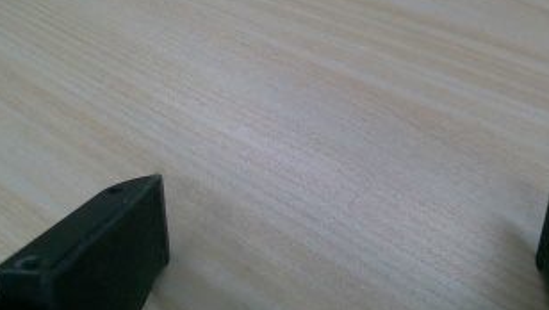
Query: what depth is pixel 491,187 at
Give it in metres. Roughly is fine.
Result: about 0.10 m
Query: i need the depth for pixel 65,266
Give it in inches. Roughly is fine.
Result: about 2 in
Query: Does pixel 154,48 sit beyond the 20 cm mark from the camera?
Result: no
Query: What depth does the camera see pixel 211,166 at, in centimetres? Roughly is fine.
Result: about 11 cm
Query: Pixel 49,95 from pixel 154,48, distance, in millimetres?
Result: about 36 mm
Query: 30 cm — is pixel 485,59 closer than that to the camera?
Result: yes
